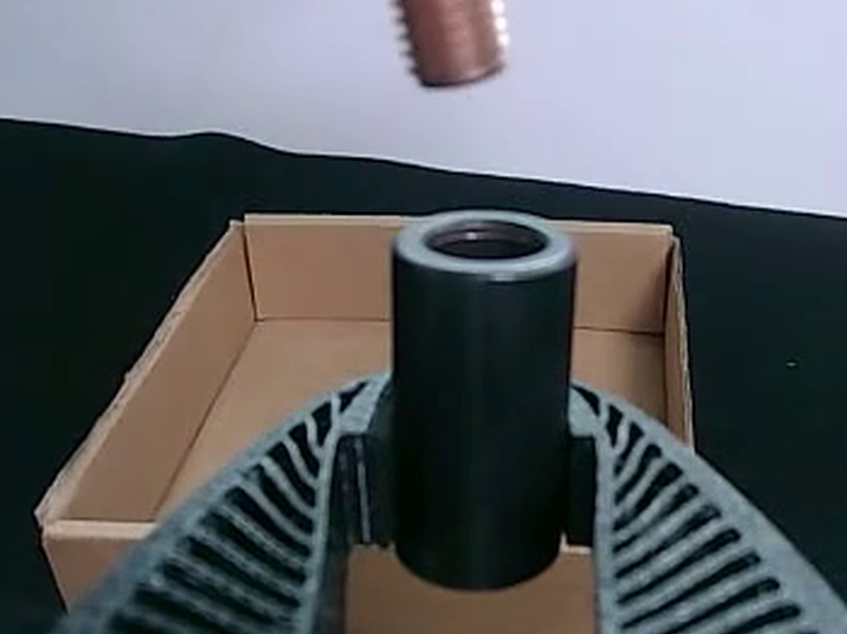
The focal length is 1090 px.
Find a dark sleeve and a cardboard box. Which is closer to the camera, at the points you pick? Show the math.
Dark sleeve: at (480, 393), depth ~ 11.2 cm
Cardboard box: at (315, 274), depth ~ 38.6 cm
Depths: 11.2 < 38.6
Answer: dark sleeve
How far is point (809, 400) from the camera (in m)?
0.360
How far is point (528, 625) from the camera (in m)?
0.264
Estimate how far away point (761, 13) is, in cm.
41.5
